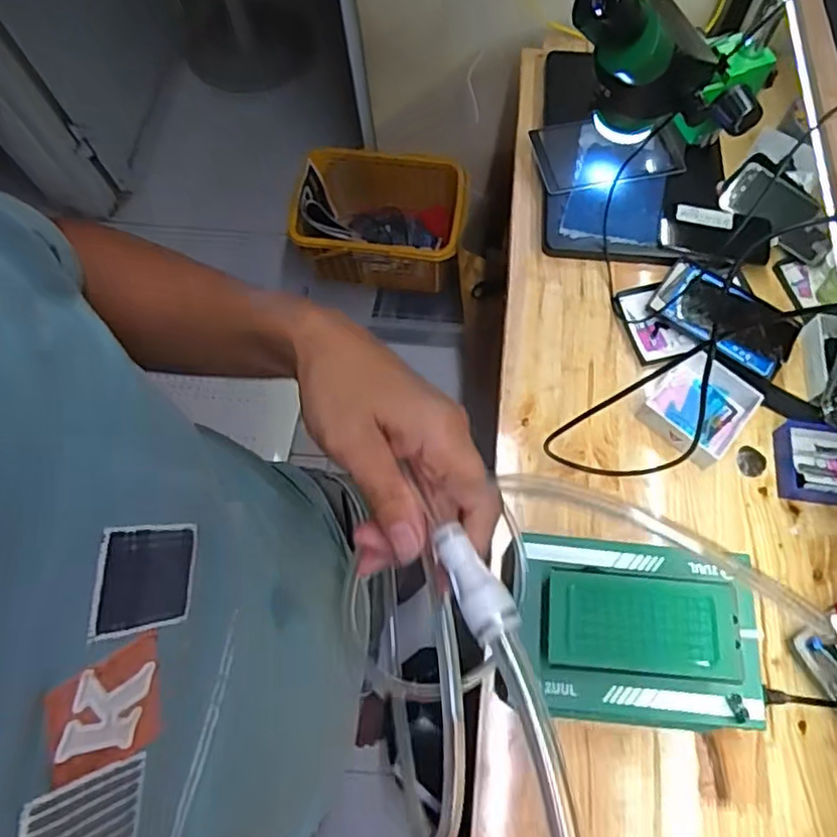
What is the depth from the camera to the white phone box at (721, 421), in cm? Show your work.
Opposite edges: (645, 387), (730, 449)
Physical size parallel to the image plane ≈ 12.6 cm
Apparent size = √((730 − 645)² + (449 − 387)²) = 105 px
Focal length ≈ 640 px
Depth = focal length × physical size ÷ apparent size = 640 × 12.6 ÷ 105 = 76.8 cm
